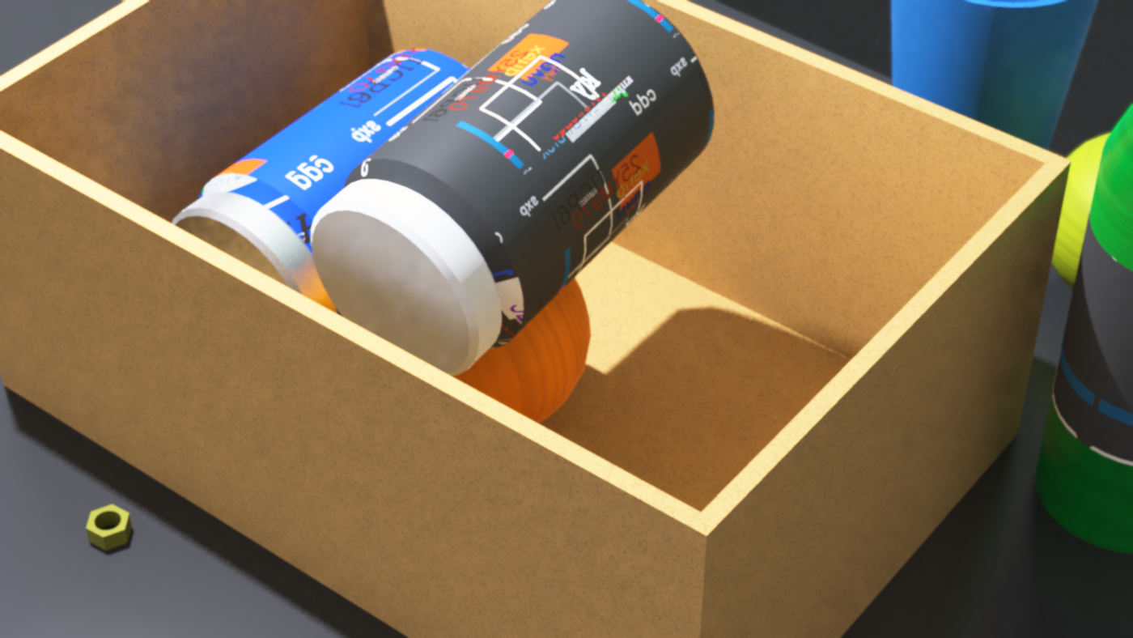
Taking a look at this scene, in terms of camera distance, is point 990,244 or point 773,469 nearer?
point 773,469

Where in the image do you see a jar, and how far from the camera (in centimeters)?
(514,180), 64.1 centimeters

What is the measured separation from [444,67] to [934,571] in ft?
0.823

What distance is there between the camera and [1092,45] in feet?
8.233

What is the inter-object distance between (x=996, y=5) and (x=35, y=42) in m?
0.419

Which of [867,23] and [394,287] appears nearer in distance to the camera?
[394,287]

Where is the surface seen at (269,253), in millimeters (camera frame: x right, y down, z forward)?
(-99, -22, 720)

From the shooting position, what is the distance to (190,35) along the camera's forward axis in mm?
770

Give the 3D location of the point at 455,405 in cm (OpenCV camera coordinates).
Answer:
(-3.1, 2.4, 59.9)

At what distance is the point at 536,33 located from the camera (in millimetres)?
683

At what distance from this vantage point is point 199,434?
70.3cm

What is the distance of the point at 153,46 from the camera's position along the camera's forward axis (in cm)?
75.6

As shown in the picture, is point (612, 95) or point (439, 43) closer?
point (612, 95)

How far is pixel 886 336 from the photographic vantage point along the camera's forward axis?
24.26 inches

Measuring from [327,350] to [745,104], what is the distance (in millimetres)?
196

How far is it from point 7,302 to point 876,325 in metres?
0.301

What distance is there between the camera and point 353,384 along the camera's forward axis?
2.057 feet

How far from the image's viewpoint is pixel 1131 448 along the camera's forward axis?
26.99 inches
